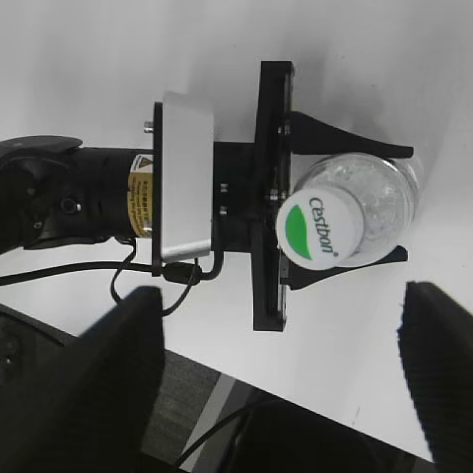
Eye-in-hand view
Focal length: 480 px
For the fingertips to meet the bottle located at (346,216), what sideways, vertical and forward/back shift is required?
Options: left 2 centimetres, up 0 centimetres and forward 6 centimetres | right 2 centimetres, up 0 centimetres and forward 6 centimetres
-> right 2 centimetres, up 0 centimetres and forward 6 centimetres
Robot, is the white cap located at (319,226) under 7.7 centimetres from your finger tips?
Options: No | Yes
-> Yes
